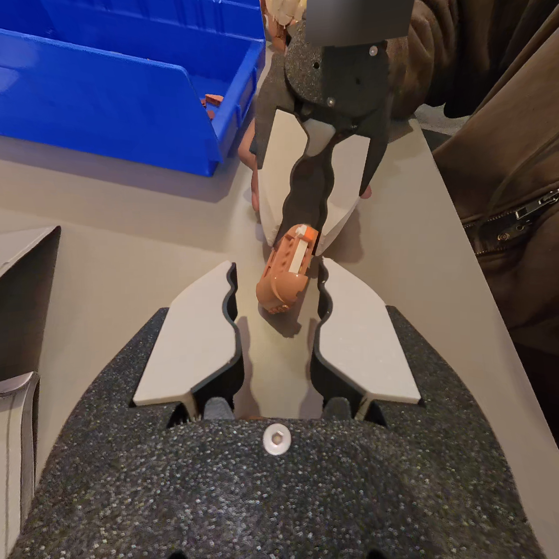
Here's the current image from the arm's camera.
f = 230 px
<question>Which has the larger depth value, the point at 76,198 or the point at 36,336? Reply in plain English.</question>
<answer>My answer is the point at 76,198.</answer>
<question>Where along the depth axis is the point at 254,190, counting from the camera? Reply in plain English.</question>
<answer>Looks like 203 millimeters.</answer>
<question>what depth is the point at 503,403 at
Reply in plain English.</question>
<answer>It's about 181 millimeters away.</answer>
